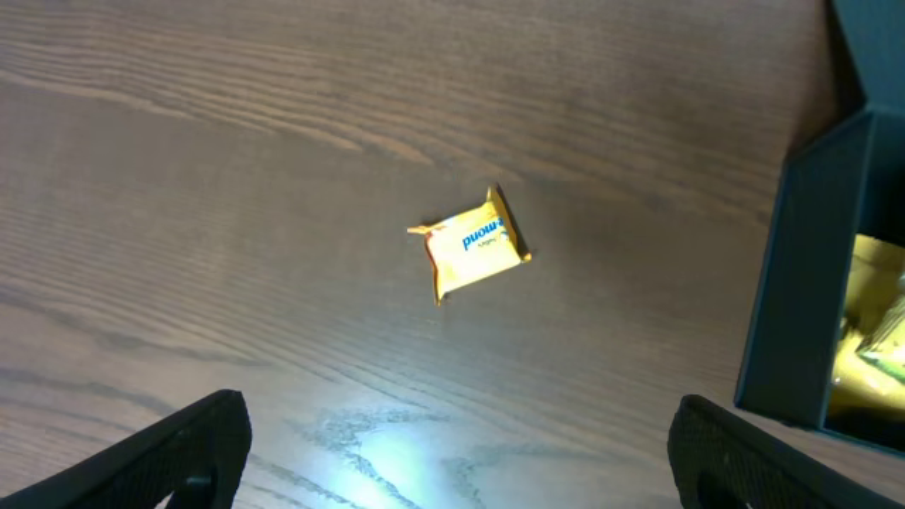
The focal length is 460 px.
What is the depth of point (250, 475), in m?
0.34
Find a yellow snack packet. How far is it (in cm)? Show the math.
Pixel: (470, 241)
Opposite edges: (432, 262), (511, 223)
Apparent size = sqrt((511 - 432)**2 + (262 - 223)**2) = 88 px
Physical size ~ 6.2 cm
Depth = focal length * physical size / apparent size = 460 * 6.2 / 88 = 32.4 cm
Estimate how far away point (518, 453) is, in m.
0.32
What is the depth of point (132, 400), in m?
0.36
